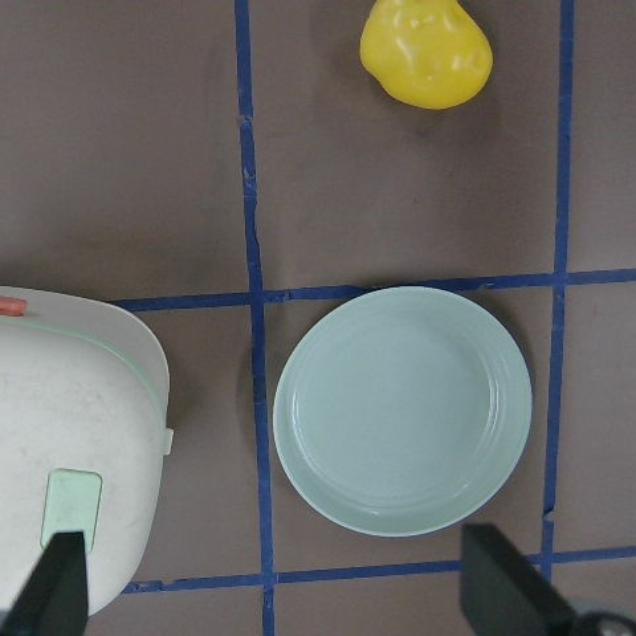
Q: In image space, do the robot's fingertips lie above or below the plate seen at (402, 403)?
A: below
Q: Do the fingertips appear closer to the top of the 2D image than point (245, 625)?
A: yes
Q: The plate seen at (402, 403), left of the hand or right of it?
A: right
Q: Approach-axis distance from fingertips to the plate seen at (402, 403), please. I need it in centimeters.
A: 32.1 cm
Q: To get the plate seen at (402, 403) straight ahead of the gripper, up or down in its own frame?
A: down
